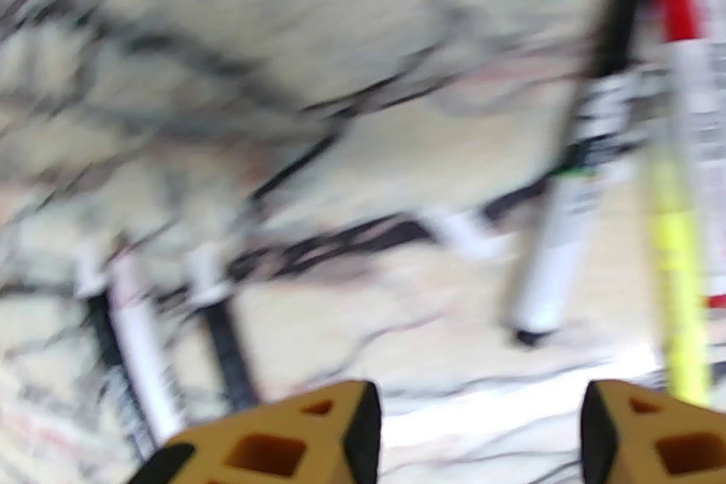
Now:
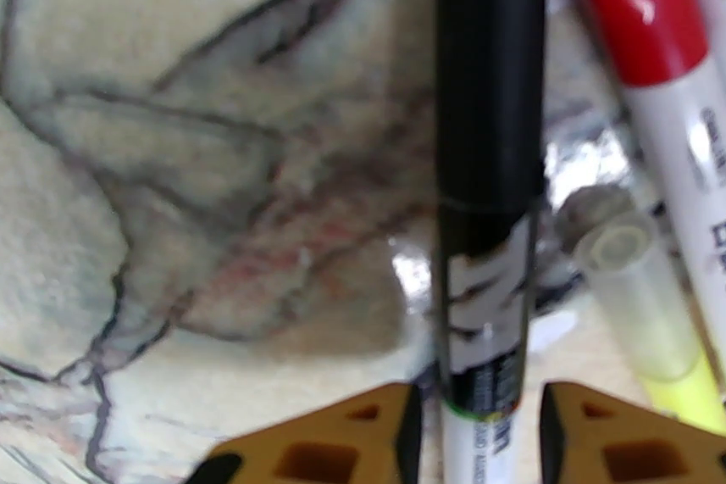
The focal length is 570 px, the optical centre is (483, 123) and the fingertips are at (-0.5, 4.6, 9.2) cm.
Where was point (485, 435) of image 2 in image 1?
[574, 192]
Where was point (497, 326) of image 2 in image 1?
[606, 115]
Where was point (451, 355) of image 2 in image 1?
[578, 130]
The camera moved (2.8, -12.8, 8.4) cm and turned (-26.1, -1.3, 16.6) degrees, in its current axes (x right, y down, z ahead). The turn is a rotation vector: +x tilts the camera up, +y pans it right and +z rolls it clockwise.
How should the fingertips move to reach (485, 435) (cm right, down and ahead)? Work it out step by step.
In image 1: (574, 192)
Lens distortion: small
Corrected for the turn = (574, 192) rotated by (26.1, 1.3, -16.6) degrees = (571, -106)
Shift in y = -106 - 435 = -541 px
Pixels from centre = -106 - 123 = -229 px
Depth = (focal length * move down - pixels from centre * move ahead) / shift = (570 * (-12.8) - (-229) * 8.4) / (-541) = (-7296 - (-1923.6)) / (-541) = -5372.4 / (-541) = 9.9 cm
Right of the camera ~ 0.0 cm
Down from the camera ~ 6.2 cm
Offset = (right, down, depth) - fingertips = (0.0, 6.2, 9.9) - (-0.5, 4.6, 9.2) = (0.5, 1.6, 0.7) cm
Between the fingers? maybe
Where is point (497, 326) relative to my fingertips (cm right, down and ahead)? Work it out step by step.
In image 1: (606, 115)
Lens distortion: small
Corrected for the turn = (606, 115) rotated by (26.1, 1.3, -16.6) degrees = (587, -208)
Shift in y = -208 - 326 = -534 px
Pixels from centre = -208 - 123 = -331 px
Depth = (focal length * move down - pixels from centre * move ahead) / shift = (570 * (-12.8) - (-331) * 8.4) / (-534) = (-7296 - (-2780.4)) / (-534) = -4515.6 / (-534) = 8.5 cm
Right of the camera ~ 0.2 cm
Down from the camera ~ 3.2 cm
Offset = (right, down, depth) - fingertips = (0.2, 3.2, 8.5) - (-0.5, 4.6, 9.2) = (0.7, -1.4, -0.7) cm
Between the fingers? maybe
